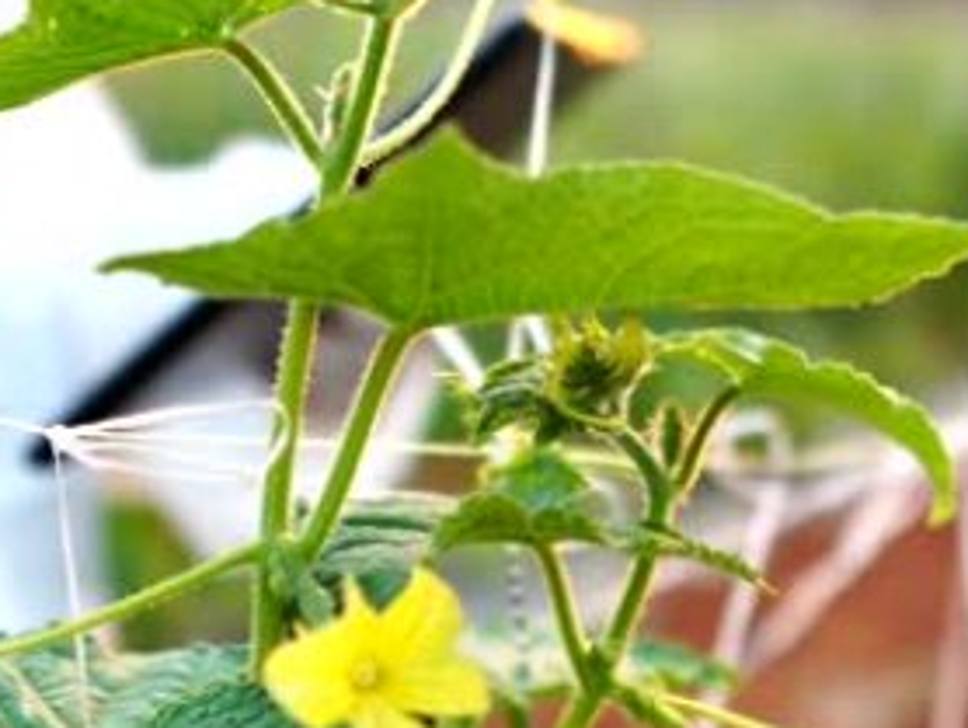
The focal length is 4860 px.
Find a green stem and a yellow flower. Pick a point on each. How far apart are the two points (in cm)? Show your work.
Green stem: at (78, 621), depth: about 81.7 cm
Yellow flower: at (381, 670), depth: about 80.1 cm
Difference in the image plane: about 5.2 cm
Depth difference = 81.7 - 80.1 = 1.6 cm
Total distance = sqrt(difference in the image plane^2 + depth difference^2) = sqrt(5.2^2 + 1.6^2) = 5.4 cm
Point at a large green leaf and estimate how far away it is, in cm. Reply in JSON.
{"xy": [576, 245], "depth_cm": 80.8}
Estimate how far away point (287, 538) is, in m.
0.85
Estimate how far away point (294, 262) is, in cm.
79.6
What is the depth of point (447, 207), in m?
0.79
